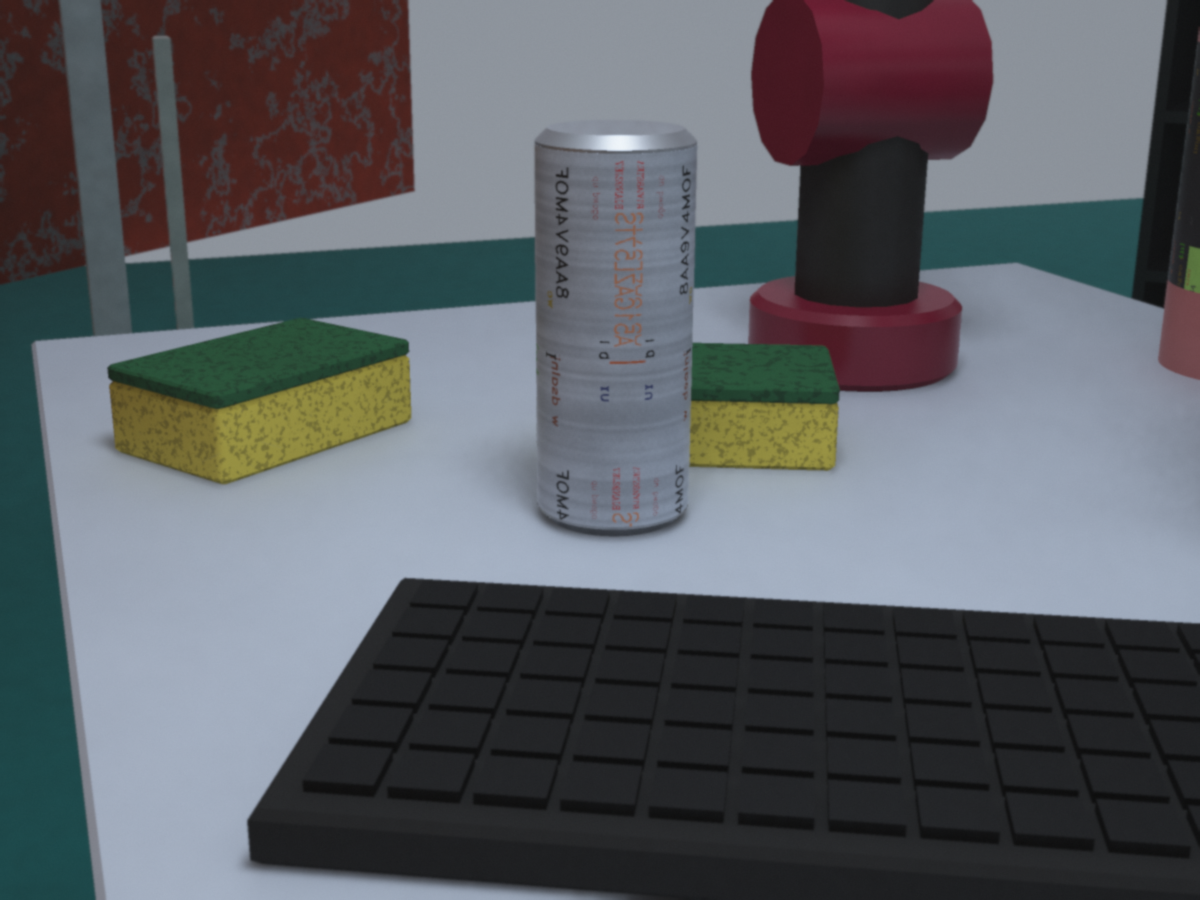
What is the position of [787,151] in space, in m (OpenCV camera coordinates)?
(0.084, -0.133, 0.675)

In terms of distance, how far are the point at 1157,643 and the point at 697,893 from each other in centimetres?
15.6

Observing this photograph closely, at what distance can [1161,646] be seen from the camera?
1.300 feet

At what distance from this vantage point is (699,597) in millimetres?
424

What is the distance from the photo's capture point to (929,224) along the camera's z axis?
5.388 m

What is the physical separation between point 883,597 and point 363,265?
4.306 metres

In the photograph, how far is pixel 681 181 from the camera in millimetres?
482

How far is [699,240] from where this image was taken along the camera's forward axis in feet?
16.643

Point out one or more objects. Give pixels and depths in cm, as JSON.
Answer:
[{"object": "sponge", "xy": [259, 397], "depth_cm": 56.4}]

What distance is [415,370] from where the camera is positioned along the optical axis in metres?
0.712

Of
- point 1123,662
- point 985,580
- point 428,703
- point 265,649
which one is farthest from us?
point 985,580

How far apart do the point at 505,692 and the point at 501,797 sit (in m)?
0.053

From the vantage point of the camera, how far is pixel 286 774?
339mm

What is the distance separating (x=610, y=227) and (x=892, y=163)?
0.235 metres

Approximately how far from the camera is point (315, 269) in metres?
4.590

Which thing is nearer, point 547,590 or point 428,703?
point 428,703

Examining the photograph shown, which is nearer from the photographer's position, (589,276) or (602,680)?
(602,680)

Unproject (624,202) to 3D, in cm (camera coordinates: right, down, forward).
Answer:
(0.8, -7.7, 47.4)
